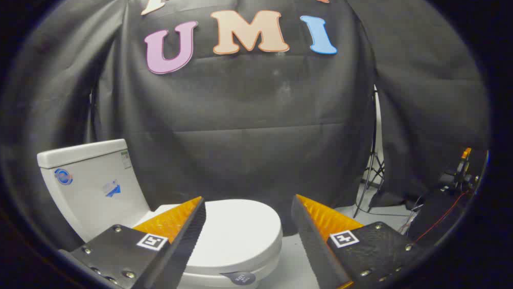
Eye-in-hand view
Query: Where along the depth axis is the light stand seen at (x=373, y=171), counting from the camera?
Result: 87.1 centimeters
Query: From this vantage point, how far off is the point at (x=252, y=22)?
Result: 64.7 centimeters
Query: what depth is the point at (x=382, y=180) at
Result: 76.0 centimeters
